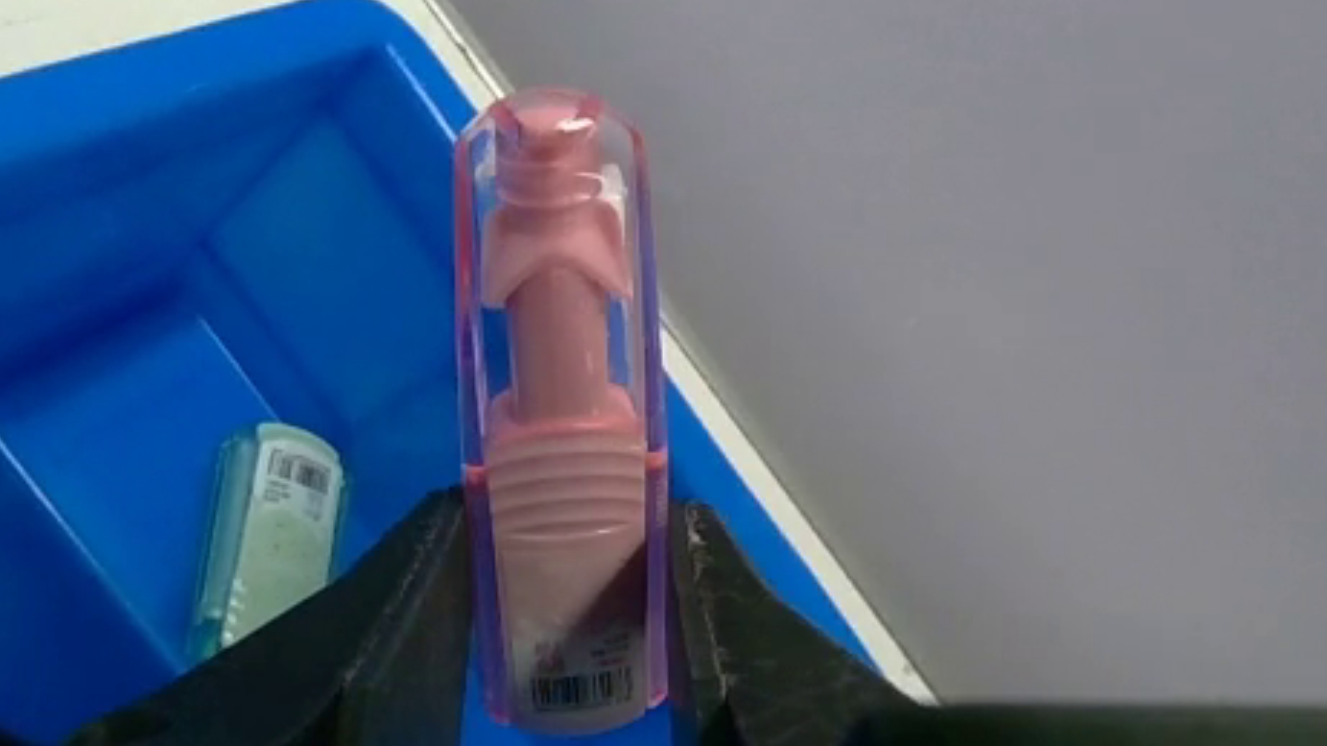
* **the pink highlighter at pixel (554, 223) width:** 0.9 inches
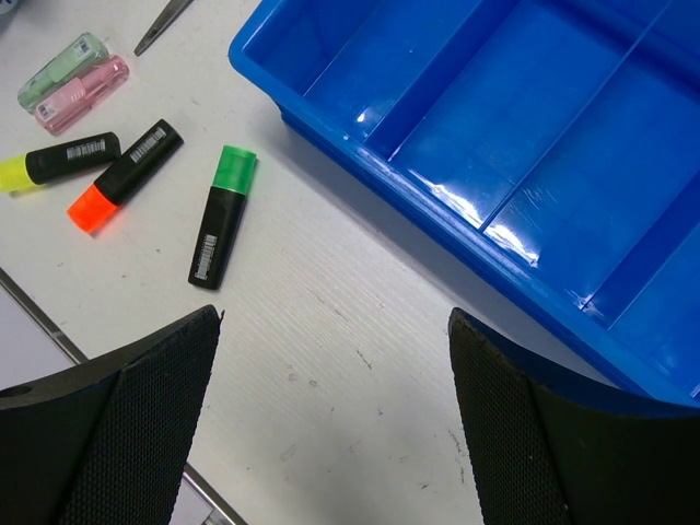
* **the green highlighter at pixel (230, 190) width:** 1.1 inches
